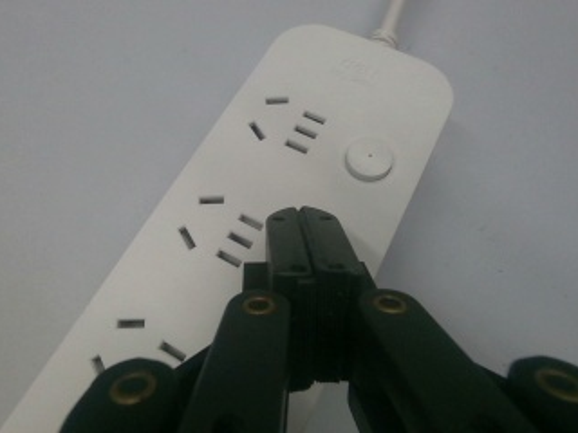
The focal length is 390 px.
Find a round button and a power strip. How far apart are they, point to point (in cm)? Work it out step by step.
Round button: pixel (369, 159), depth ≈ 12.1 cm
Power strip: pixel (322, 139), depth ≈ 12.6 cm
Gap across the image ≈ 1.5 cm
Depth gap = 12.6 - 12.1 = 0.5 cm
Distance = sqrt(gap across the image^2 + depth gap^2) = sqrt(1.5^2 + 0.5^2) = 1.6 cm
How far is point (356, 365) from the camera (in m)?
0.069
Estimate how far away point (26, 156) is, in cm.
16.6
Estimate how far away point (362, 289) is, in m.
0.073
